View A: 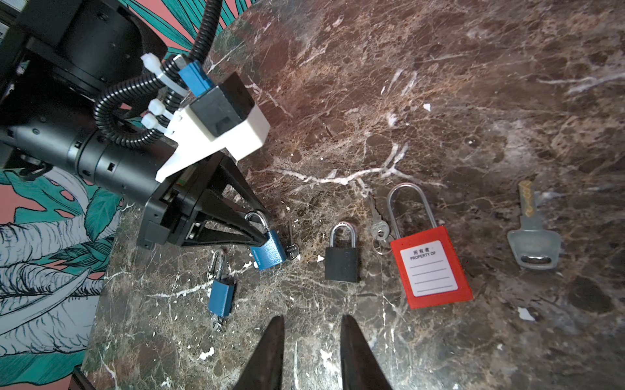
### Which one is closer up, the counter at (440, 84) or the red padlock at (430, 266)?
Pretty sure it's the red padlock.

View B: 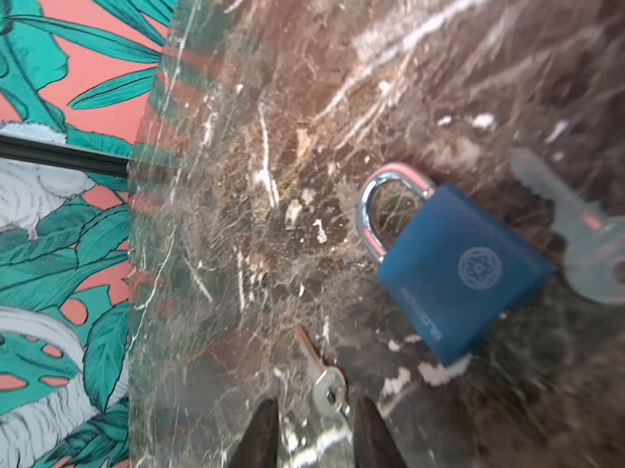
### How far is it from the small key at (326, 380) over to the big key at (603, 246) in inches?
roughly 4.3 inches

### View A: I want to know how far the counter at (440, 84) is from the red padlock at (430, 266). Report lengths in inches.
roughly 5.8 inches

